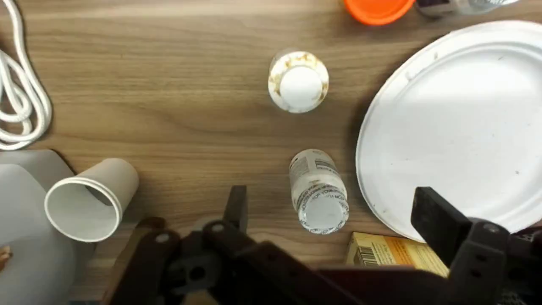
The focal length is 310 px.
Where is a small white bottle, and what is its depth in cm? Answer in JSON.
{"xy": [319, 189], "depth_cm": 23.4}
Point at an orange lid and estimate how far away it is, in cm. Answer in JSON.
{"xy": [375, 12], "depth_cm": 20.7}
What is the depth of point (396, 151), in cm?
30.5
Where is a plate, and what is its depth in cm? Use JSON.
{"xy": [450, 132], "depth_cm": 29.8}
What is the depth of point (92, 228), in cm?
28.0
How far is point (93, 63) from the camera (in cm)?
28.0
